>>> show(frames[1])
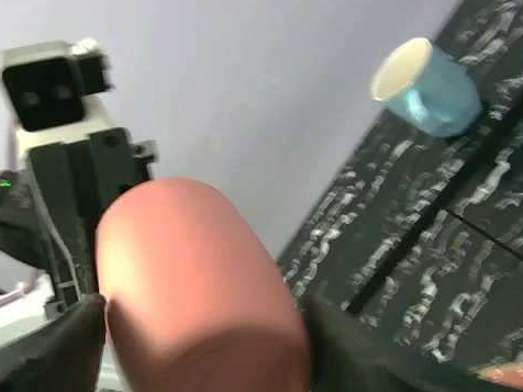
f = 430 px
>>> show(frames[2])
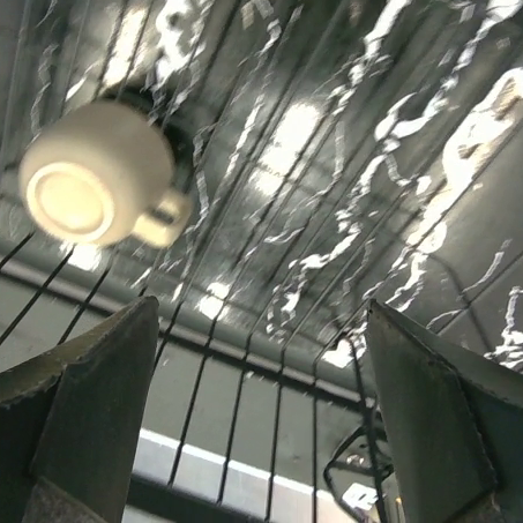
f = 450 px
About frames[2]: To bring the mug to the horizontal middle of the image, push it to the right.
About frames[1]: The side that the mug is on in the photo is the right.
